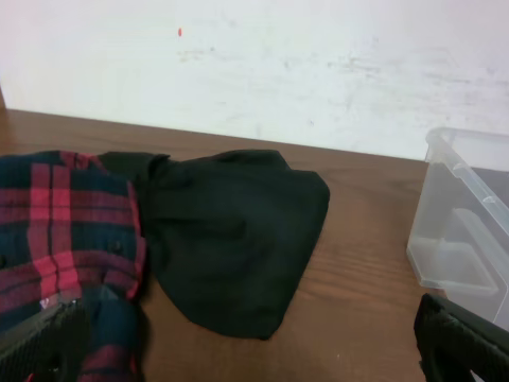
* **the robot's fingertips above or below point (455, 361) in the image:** above
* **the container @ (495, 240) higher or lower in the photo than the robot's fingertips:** higher
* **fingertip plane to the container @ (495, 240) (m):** 0.126
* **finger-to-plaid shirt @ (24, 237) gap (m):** 0.215
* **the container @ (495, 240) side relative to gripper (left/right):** right
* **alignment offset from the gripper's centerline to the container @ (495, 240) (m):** right: 0.173; down: 0.061
